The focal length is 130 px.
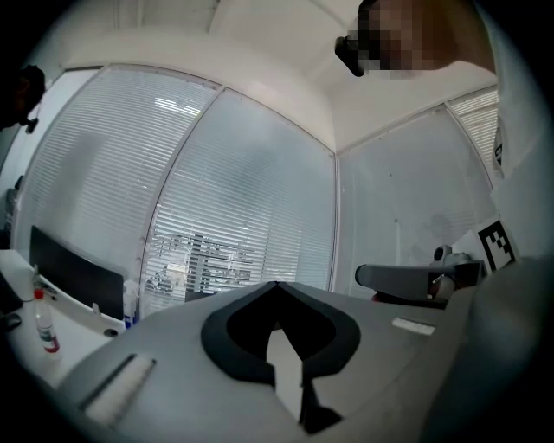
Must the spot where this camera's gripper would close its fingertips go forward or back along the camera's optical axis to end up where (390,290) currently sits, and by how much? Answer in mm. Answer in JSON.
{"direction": "back", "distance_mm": 25}

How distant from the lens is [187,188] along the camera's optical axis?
52.8cm

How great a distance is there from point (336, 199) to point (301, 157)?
0.455 metres

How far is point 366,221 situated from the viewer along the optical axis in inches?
32.68

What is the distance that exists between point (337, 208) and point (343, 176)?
1.058 ft

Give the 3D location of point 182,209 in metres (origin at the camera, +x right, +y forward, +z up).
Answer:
(-0.426, 0.511, 0.047)

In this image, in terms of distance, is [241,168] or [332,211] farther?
[332,211]

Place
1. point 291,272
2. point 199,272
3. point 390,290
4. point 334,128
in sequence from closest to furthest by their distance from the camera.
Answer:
point 390,290
point 199,272
point 291,272
point 334,128

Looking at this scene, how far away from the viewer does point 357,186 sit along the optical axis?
94.3 centimetres

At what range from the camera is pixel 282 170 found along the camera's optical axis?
0.806 m

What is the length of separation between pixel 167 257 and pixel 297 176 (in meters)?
0.863

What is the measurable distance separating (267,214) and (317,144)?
0.818m

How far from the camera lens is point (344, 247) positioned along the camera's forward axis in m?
0.928

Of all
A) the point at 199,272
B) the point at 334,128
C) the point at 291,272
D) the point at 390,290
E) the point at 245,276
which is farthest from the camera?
the point at 334,128

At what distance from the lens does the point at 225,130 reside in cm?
64.0

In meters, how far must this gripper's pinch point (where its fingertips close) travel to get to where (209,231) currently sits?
0.554

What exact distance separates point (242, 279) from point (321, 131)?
4.648 feet

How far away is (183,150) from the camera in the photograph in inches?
20.56

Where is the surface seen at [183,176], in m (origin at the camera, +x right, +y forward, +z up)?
(-0.438, 0.522, 0.204)

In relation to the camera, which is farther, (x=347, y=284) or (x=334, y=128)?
(x=334, y=128)

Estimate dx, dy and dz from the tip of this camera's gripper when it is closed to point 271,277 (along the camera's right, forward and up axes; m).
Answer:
(-0.040, 0.577, -0.264)

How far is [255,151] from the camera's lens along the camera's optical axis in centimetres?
72.3

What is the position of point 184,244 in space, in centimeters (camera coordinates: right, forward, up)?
(-40.7, 50.2, -10.7)

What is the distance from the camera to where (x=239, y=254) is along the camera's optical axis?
0.619 metres

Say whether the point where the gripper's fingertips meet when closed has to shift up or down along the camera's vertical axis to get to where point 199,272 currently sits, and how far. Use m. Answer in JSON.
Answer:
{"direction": "down", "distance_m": 0.186}

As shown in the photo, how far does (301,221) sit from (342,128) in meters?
1.190

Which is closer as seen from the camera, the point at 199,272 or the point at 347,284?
the point at 199,272
